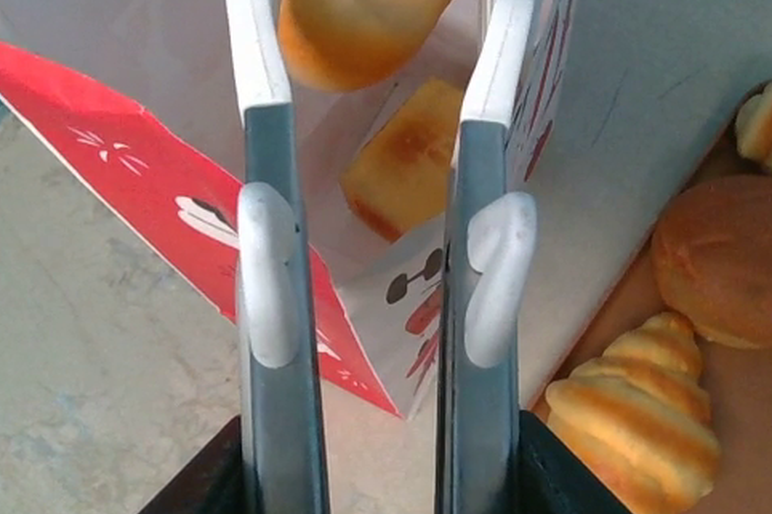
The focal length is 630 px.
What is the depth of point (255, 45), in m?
0.095
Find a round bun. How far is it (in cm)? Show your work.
Position in the image: (751, 258)
Opposite edges: (740, 175), (768, 344)
Span in pixels = √((768 - 740)² + (344 - 175)²) = 171 px
Physical span ≈ 8.9 cm
Distance from the camera = focal length · physical span / span in pixels = 630 · 8.9 / 171 = 32.8 cm
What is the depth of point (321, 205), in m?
0.385
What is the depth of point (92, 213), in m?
0.435
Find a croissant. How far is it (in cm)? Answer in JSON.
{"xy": [631, 410], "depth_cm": 29.0}
